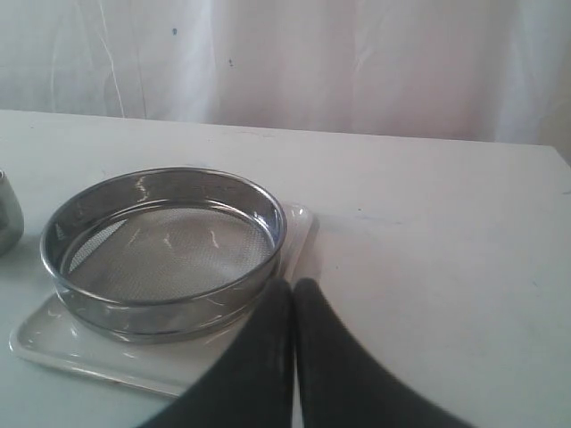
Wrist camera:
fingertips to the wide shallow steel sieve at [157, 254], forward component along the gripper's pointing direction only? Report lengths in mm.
Approximately 274 mm.
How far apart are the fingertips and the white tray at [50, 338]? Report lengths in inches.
The fingertips are 11.5 in from the white tray at [50, 338].
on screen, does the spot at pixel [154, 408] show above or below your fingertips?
The spot at pixel [154, 408] appears below the fingertips in the 2D image.
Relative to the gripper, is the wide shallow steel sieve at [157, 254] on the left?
Yes
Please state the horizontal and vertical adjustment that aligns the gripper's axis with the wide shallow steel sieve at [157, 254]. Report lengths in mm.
The sideways and vertical offset from the gripper's axis to the wide shallow steel sieve at [157, 254] is 119 mm to the left and 124 mm down.
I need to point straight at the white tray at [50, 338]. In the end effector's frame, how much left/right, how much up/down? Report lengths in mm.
In the gripper's frame, pointing the fingers straight at the white tray at [50, 338] calls for a shift of 178 mm to the left and 146 mm down.
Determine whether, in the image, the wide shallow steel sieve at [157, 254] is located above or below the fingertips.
In the image, the wide shallow steel sieve at [157, 254] is above the fingertips.
